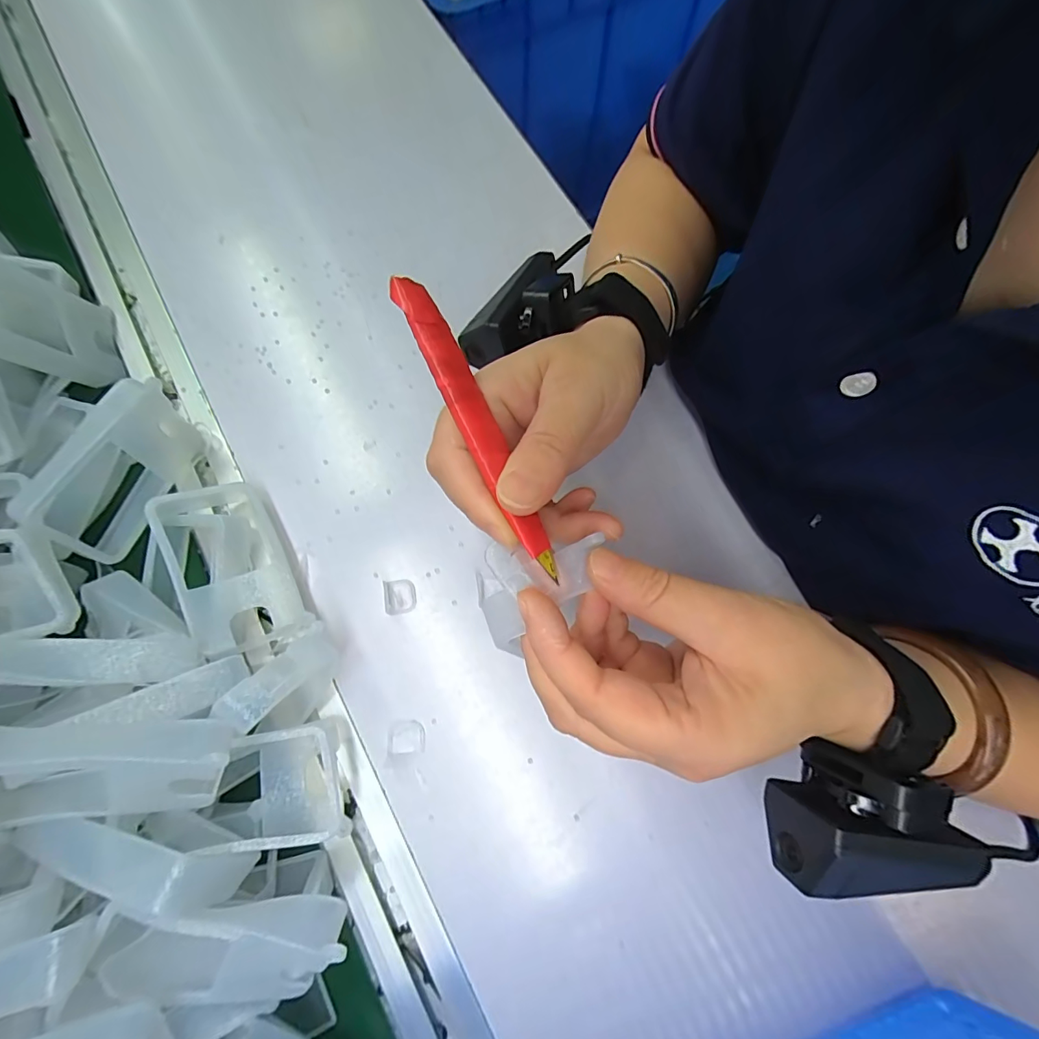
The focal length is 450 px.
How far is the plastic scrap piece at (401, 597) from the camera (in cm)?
27.0
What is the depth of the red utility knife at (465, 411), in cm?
15.8
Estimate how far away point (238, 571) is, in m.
0.246
